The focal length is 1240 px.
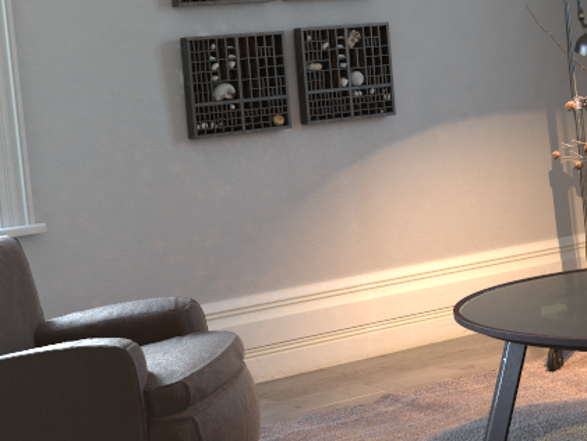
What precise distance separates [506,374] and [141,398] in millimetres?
1028

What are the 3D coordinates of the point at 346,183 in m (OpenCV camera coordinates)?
(0.23, -0.16, 5.45)

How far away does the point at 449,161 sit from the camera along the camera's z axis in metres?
5.75

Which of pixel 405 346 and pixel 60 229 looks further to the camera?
pixel 405 346

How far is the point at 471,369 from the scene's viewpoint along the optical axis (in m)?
5.04

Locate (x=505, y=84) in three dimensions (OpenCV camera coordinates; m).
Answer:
(1.00, -0.65, 5.92)

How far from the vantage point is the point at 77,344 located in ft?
10.5

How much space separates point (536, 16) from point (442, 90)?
0.69 metres

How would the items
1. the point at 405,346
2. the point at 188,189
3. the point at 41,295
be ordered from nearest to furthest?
1. the point at 41,295
2. the point at 188,189
3. the point at 405,346

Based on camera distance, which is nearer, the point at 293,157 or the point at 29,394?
the point at 29,394

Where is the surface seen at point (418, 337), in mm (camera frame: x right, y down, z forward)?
(554, 513, 5609)

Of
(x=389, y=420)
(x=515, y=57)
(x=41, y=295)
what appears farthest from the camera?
(x=515, y=57)

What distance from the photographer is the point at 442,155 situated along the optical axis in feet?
18.8

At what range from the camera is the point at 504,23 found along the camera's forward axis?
5.92 meters

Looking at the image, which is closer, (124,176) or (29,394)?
(29,394)

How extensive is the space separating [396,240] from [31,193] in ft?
5.74

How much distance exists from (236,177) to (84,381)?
6.83ft

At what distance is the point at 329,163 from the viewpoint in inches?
212

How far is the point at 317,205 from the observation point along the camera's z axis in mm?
5366

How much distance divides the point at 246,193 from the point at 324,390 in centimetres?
87

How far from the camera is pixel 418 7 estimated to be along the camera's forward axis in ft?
18.5

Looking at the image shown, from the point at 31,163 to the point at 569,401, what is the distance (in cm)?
212

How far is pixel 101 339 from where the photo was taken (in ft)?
10.6
